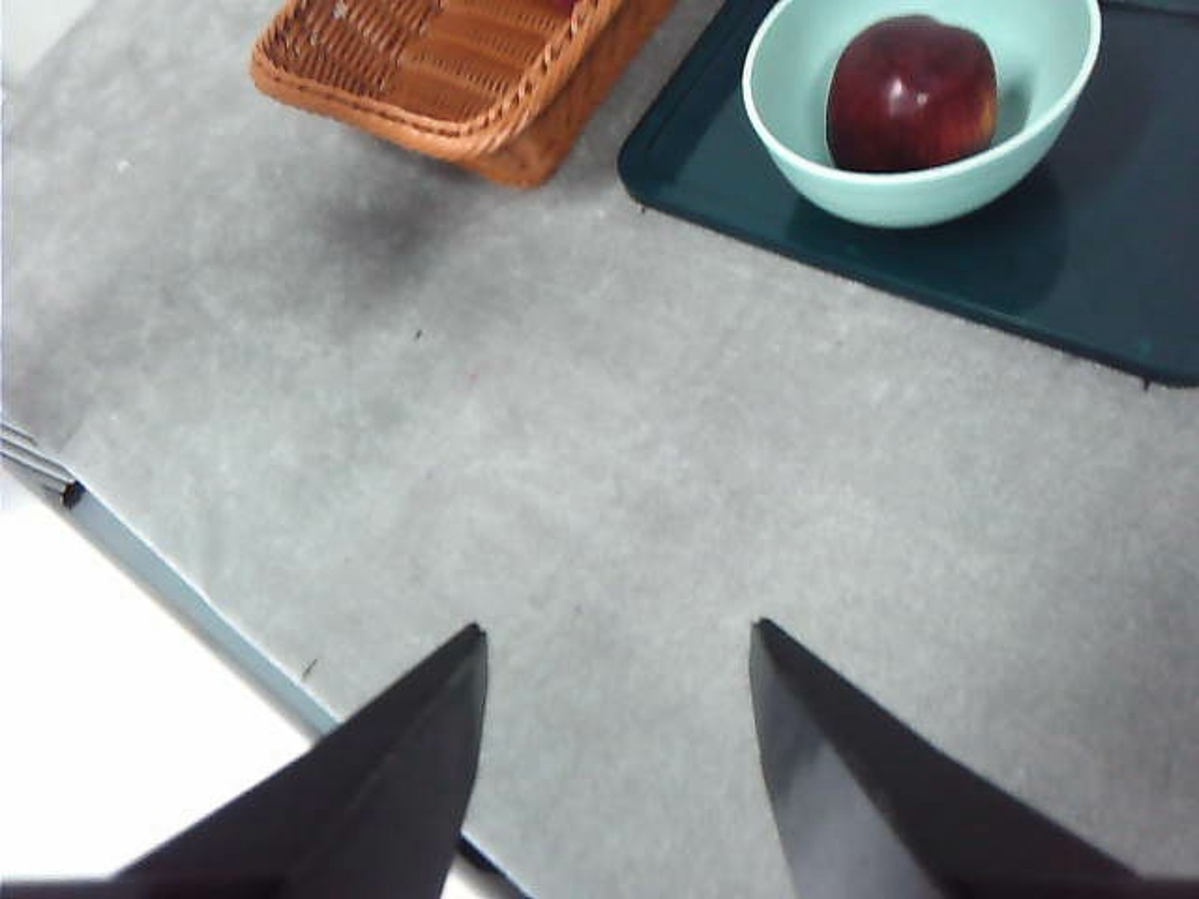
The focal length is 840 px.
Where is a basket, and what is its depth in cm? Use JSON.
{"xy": [501, 55], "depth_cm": 45.6}
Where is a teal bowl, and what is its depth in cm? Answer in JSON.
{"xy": [1042, 42], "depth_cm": 31.3}
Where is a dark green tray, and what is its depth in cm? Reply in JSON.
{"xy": [1080, 263], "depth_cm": 30.8}
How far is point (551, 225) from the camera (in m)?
0.41
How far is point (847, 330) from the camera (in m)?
0.33
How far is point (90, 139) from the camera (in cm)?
58.4
